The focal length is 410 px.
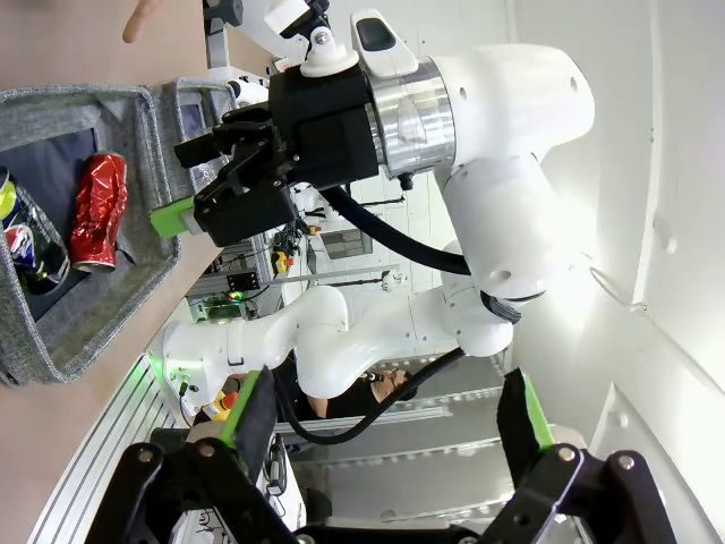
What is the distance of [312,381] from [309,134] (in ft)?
1.935

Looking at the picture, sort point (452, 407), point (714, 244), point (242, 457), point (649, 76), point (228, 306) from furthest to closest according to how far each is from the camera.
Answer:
point (452, 407), point (228, 306), point (649, 76), point (714, 244), point (242, 457)

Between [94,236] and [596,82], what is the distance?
2.690m

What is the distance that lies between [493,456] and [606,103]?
280.2 cm

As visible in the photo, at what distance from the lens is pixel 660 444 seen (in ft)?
5.710

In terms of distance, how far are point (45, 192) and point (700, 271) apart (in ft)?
7.220

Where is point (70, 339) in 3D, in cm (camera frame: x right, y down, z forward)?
(-28.7, 5.9, 32.4)

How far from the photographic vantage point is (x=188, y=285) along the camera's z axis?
0.669 metres

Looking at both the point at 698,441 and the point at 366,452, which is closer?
the point at 698,441

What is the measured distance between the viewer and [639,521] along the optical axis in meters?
0.064

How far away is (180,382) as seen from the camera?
0.783 meters

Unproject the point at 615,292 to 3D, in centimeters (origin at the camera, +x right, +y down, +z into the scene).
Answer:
(152.3, 8.6, 219.9)

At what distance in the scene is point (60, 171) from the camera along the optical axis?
331 mm

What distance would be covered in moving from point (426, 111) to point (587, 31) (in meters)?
2.655

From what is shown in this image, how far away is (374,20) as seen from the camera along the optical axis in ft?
0.825

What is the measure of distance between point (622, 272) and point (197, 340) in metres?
2.287

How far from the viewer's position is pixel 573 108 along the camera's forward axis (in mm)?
254

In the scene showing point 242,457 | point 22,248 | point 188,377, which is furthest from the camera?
point 188,377

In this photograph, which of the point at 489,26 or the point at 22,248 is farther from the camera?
the point at 489,26

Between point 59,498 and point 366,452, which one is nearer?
point 59,498

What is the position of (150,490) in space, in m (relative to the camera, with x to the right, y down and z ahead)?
(-0.052, 0.051, 0.080)

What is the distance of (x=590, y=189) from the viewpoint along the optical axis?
7.730ft

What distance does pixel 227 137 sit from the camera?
31.1 cm
